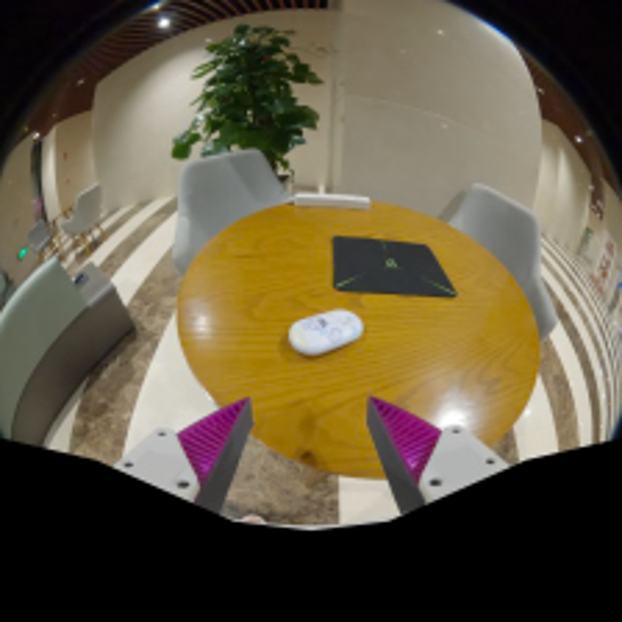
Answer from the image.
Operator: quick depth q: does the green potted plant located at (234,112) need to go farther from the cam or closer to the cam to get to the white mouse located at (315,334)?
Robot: closer
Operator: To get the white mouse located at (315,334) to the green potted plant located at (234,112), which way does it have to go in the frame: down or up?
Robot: up
